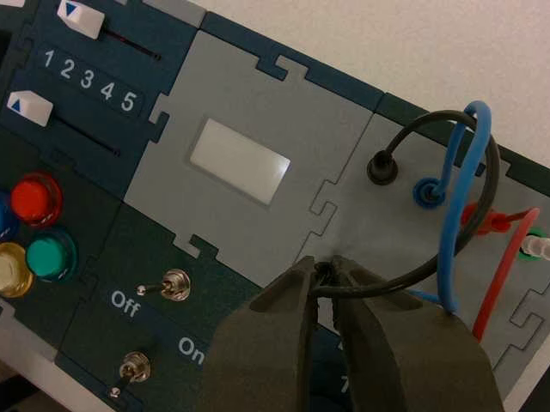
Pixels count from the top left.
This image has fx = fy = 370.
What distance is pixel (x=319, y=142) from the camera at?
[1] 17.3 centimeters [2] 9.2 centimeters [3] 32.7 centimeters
1
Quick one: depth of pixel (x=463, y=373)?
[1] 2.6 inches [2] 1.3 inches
1
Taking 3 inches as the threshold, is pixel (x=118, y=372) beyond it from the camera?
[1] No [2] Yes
2
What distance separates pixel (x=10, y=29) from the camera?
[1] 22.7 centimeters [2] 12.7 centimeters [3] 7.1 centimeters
1
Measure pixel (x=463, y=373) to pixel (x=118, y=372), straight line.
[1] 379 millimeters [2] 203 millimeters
2
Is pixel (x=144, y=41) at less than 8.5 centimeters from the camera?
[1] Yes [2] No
2
